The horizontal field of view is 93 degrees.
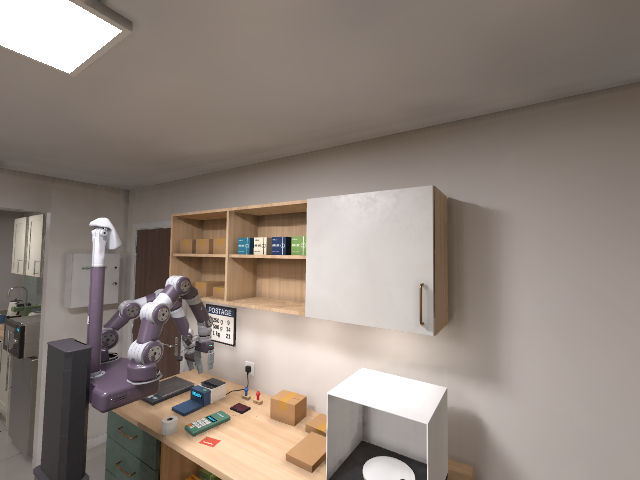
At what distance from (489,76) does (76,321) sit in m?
3.429

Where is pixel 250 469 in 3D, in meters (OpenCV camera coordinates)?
(-0.288, 0.952, 1.256)

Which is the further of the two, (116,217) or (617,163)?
(116,217)

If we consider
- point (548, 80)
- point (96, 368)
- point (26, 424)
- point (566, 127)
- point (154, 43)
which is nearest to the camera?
point (154, 43)

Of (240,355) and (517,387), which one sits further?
(240,355)

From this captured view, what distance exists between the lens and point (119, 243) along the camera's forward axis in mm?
1354

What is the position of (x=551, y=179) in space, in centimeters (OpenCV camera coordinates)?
(91.3, -23.9, 119.4)

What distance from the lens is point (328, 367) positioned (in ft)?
5.581

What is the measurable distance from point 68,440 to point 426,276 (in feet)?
4.833

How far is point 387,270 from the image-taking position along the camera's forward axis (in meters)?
1.251

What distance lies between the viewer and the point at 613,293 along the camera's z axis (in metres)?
1.081

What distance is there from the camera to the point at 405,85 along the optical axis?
111.5cm

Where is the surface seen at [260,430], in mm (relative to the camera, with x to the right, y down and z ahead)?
(-302, 966, 1535)

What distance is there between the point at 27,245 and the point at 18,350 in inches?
73.33

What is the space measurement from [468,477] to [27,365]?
345.3cm

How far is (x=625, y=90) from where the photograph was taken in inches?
42.92

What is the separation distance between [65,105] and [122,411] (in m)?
1.592

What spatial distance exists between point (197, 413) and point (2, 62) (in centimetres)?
174.3

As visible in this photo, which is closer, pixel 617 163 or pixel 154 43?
pixel 154 43

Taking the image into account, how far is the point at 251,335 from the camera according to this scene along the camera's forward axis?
2.036 metres

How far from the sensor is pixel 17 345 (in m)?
2.573

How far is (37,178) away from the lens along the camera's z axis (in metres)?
2.467

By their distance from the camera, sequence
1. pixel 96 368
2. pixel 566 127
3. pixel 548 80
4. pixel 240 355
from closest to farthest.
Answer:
pixel 548 80 < pixel 566 127 < pixel 96 368 < pixel 240 355
